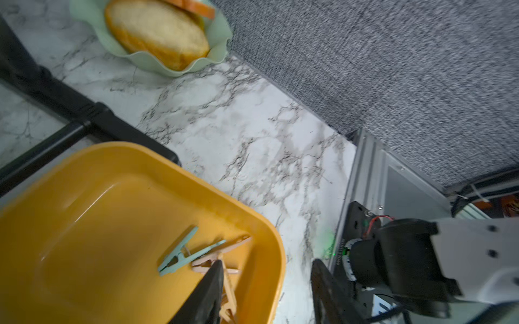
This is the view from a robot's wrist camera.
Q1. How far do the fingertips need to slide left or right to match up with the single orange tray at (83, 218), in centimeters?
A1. Maybe 19.8cm to the left.

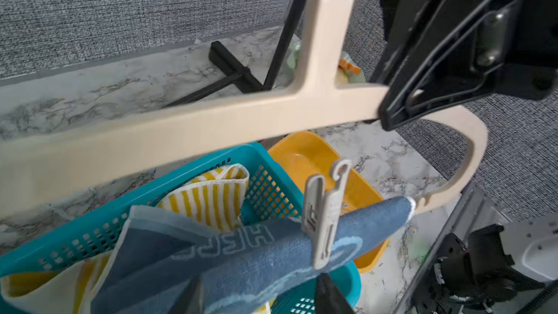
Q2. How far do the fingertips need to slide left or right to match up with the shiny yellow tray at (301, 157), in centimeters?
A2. Maybe 9.6cm to the right.

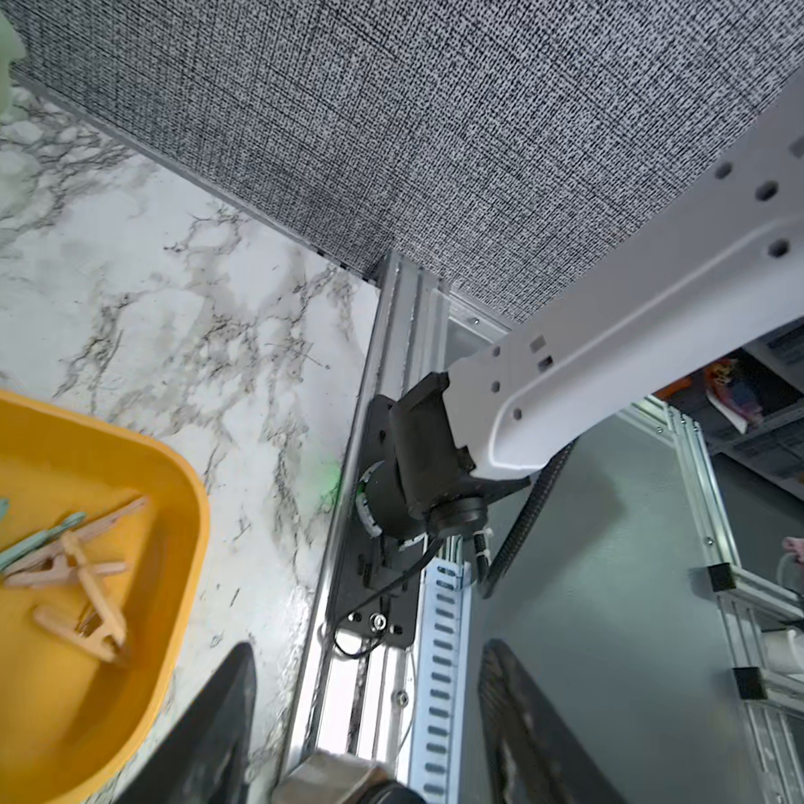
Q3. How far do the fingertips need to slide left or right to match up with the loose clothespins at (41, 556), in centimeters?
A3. Maybe 17.9cm to the left.

